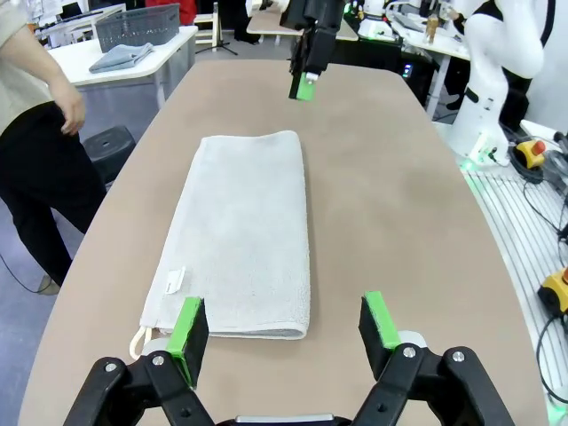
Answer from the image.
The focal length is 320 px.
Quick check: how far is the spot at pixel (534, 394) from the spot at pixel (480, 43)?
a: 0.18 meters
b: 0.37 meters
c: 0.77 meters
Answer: c: 0.77 meters
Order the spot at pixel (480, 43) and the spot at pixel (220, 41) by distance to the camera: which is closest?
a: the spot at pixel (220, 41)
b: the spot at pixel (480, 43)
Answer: b: the spot at pixel (480, 43)
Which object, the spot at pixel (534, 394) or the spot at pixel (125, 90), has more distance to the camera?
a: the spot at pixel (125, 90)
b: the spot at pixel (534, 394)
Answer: a: the spot at pixel (125, 90)
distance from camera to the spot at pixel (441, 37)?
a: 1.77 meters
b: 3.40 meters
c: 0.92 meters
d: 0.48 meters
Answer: a: 1.77 meters
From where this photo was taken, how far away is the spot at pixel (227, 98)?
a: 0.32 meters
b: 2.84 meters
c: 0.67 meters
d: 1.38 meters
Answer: c: 0.67 meters
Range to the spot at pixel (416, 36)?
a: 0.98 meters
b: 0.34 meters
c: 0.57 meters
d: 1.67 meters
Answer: d: 1.67 meters
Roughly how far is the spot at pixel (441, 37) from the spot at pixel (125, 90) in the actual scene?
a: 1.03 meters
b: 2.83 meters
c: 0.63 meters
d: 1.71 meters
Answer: b: 2.83 meters
